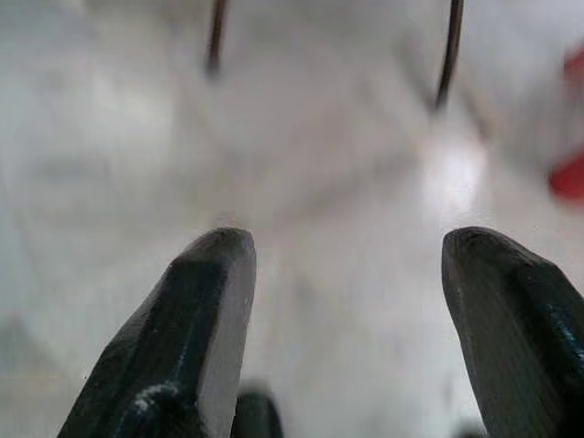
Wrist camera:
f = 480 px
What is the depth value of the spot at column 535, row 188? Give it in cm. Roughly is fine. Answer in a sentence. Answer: The distance from the camera to the spot at column 535, row 188 is 82 cm.
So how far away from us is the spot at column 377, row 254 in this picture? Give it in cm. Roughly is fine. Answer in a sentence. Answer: The camera is separated from the spot at column 377, row 254 by 76 cm.
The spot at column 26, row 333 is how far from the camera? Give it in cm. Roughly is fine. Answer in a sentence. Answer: The distance from the camera to the spot at column 26, row 333 is 66 cm.
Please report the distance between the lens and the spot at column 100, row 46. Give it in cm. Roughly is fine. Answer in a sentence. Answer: In this image, the depth of the spot at column 100, row 46 is roughly 83 cm.
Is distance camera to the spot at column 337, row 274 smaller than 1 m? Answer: Yes
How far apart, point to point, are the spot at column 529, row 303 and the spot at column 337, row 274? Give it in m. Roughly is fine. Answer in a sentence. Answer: Measured in 3D, the distance from the spot at column 529, row 303 to the spot at column 337, row 274 is 0.67 m.
